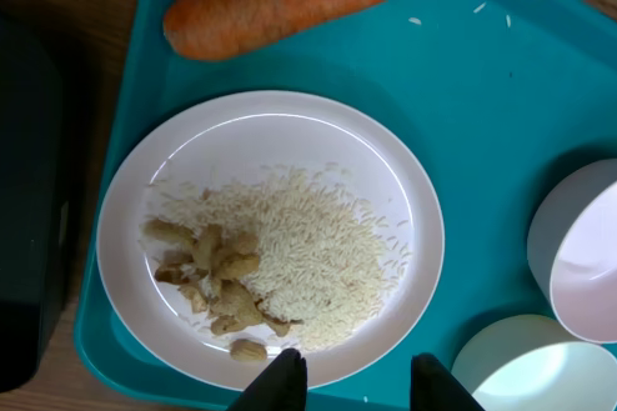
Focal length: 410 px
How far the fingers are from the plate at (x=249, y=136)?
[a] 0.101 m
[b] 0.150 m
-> b
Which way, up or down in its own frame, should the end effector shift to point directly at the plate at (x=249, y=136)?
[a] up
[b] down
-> a
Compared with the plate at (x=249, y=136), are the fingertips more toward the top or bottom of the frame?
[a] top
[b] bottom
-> b
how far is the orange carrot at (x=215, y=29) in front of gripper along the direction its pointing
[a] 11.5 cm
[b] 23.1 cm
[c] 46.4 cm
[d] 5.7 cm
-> a
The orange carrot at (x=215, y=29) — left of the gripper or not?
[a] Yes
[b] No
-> a
